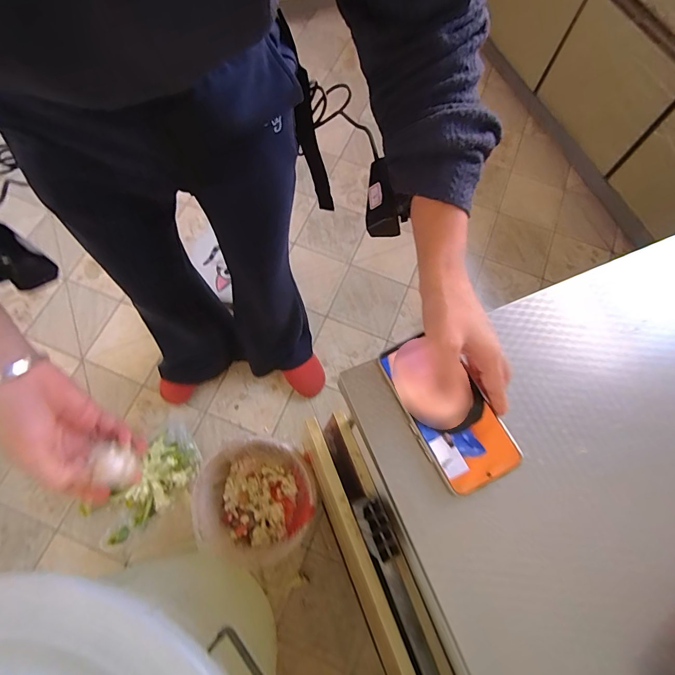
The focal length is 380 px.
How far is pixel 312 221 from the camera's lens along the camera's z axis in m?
1.325

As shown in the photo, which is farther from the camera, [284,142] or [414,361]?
[284,142]

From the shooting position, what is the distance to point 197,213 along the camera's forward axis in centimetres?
130.1

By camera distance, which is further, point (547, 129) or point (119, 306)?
point (547, 129)

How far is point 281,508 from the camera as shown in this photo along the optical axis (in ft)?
3.047

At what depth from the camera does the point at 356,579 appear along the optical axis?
84.9 centimetres

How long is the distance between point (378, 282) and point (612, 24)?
0.988 metres

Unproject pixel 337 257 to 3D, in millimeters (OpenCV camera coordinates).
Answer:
(1, -273, 1302)

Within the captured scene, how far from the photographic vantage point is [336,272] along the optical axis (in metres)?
1.284

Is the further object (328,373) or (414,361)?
(328,373)

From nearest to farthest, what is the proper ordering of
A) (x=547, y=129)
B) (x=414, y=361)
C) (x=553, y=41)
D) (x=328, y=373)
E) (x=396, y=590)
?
(x=414, y=361) < (x=396, y=590) < (x=328, y=373) < (x=553, y=41) < (x=547, y=129)

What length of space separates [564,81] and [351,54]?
32.86 inches

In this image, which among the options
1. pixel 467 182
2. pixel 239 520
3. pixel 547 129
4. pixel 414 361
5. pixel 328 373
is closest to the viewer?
pixel 467 182

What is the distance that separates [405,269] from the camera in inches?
49.72

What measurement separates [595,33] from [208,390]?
1.587 metres

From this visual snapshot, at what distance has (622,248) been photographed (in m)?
1.302

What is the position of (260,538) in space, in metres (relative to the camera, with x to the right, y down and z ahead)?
(-0.186, 0.485, 0.923)

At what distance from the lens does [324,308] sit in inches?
48.54

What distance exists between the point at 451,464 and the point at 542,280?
44.43 inches

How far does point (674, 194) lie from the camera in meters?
1.103

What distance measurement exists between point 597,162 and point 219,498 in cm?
153.5

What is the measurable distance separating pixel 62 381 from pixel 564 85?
1673mm

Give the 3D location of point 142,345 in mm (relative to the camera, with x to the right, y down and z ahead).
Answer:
(-616, 25, 1206)
